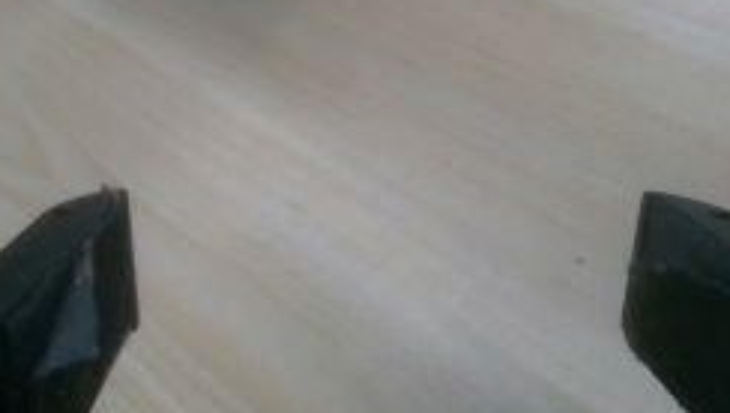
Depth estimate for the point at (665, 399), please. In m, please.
0.132
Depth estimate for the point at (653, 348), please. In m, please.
0.093
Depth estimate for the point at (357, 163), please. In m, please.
0.169
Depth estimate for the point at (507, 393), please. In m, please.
0.135
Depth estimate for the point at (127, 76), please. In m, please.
0.196
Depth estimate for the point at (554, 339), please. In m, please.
0.140
